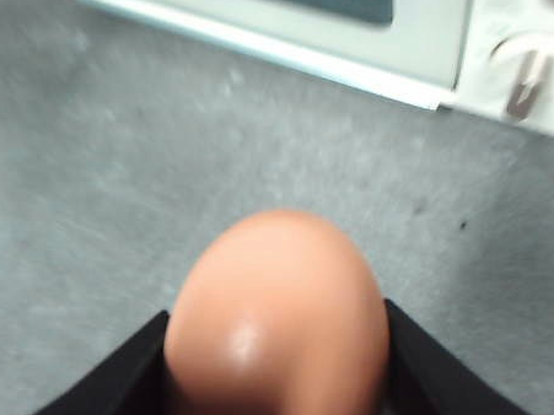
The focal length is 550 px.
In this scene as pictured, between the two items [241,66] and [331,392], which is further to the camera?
[241,66]

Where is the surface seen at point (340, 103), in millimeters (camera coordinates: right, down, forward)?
(37, -60, 319)

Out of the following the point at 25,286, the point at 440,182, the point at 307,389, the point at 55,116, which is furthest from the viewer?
the point at 55,116

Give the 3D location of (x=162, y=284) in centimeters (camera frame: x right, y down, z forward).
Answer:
(-6.2, 4.1, 30.0)

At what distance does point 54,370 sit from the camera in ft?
0.981

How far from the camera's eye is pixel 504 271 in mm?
264

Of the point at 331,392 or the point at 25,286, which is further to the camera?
the point at 25,286

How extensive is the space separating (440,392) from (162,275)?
234mm

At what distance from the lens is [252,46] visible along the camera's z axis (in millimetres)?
319

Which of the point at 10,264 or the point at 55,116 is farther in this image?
the point at 55,116

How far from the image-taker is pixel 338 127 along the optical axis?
1.032 feet

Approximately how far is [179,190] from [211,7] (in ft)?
0.346

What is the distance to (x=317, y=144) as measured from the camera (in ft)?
1.026

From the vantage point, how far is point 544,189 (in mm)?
274

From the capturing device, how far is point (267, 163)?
0.314 meters

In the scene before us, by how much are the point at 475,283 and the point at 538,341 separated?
3.6cm

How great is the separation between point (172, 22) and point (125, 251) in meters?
0.142

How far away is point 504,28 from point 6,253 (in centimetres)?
29.4

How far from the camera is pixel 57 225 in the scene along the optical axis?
0.332m

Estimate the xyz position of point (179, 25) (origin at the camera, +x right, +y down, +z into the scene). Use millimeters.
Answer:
(-59, -112, 335)

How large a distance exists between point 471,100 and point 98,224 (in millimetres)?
215

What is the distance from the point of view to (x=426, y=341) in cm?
10.2

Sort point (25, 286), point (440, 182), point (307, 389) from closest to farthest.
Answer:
point (307, 389), point (440, 182), point (25, 286)
